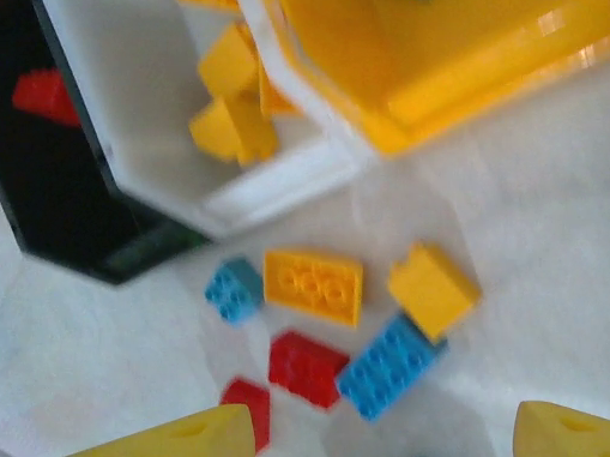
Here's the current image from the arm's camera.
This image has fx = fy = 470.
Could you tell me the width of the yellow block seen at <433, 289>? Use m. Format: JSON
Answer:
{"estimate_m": 0.040}
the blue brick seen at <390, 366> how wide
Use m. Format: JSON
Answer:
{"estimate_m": 0.031}
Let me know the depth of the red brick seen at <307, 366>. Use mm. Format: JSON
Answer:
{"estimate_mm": 283}
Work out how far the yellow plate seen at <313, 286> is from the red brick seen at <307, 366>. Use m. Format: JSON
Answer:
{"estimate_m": 0.051}
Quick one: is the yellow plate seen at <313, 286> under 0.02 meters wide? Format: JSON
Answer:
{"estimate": false}
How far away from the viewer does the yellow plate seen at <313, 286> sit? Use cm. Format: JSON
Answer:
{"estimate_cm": 27.0}
